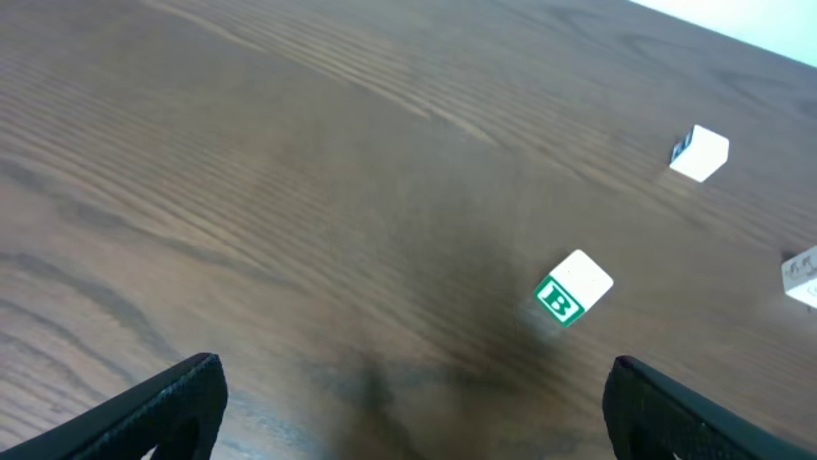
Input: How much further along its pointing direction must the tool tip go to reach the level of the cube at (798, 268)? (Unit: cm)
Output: 18.9cm
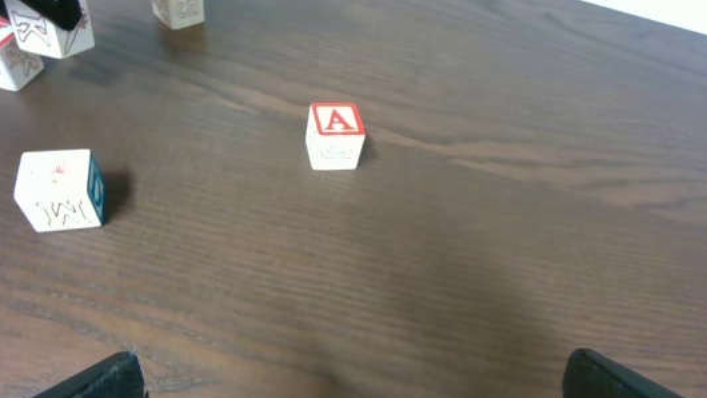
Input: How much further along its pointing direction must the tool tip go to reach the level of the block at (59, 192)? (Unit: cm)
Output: 11.8cm
